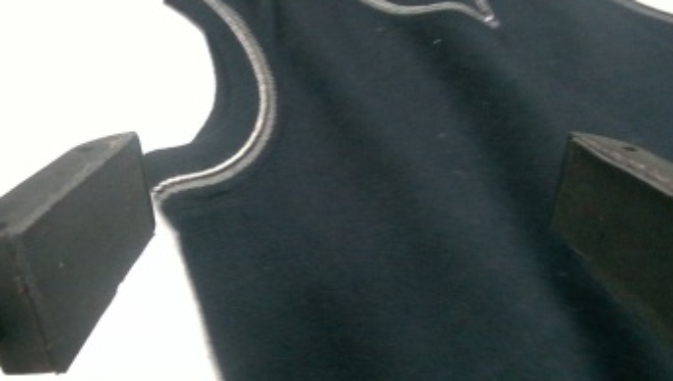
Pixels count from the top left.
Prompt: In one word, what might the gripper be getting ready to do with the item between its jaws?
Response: Grasping

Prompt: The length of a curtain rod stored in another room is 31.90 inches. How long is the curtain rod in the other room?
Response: 31.90 inches

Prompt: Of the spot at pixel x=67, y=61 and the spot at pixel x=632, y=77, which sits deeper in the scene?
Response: the spot at pixel x=632, y=77

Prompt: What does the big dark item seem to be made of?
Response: Soft woven or knit cloth

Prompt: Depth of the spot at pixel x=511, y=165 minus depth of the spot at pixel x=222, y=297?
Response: about 59 millimetres

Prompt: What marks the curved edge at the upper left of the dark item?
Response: A pale, light-coloured band of trim or stitching runs along the curve.

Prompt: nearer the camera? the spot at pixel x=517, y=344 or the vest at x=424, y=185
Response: the spot at pixel x=517, y=344

